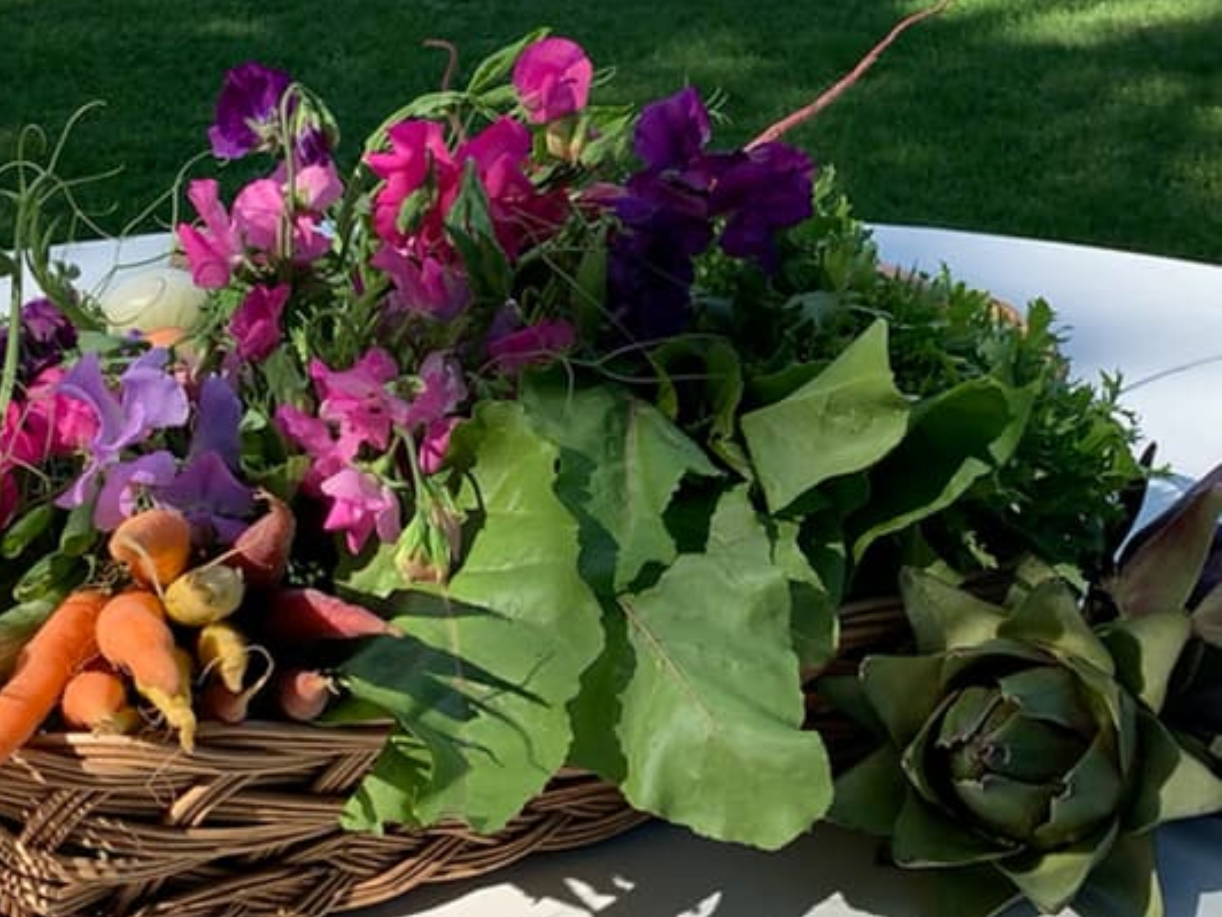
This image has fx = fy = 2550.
Width of the purple sweet pea flower located at 122,417 please. Round it. Don't use digits.
Answer:
Five centimetres.
